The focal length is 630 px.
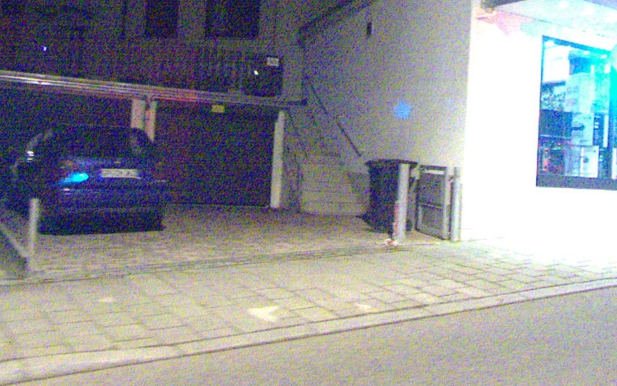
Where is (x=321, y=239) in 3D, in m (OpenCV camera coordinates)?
(0.16, 0.57, 8.22)

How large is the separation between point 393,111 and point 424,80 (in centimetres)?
110

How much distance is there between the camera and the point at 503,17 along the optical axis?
9.23 m

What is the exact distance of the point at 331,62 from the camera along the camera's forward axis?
14.1 meters

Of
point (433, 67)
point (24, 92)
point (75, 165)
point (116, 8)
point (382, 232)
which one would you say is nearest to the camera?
point (75, 165)

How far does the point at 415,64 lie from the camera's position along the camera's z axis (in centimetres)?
1023

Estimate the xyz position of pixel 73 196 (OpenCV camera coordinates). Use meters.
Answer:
(-2.91, 0.05, 7.68)

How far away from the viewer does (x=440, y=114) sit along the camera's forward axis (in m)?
9.45

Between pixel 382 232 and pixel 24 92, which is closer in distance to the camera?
pixel 382 232

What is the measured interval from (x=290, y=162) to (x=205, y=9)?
24.4 ft

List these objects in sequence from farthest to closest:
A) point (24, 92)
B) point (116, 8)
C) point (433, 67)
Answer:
point (116, 8)
point (24, 92)
point (433, 67)

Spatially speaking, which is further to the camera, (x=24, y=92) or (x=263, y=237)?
(x=24, y=92)

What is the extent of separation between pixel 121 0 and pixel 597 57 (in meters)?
13.4

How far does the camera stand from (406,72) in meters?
10.5

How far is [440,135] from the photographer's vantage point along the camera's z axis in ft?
31.0

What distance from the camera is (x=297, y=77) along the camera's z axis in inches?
674

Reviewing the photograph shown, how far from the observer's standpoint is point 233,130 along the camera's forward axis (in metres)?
13.2

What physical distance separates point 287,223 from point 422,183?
211cm

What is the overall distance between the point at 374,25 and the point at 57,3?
11.4 meters

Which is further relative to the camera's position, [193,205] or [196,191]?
[196,191]

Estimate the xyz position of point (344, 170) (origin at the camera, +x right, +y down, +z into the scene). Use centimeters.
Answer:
(74, -46, 1317)

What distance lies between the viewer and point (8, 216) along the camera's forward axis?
8845 mm

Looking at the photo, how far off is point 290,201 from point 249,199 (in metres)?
1.44
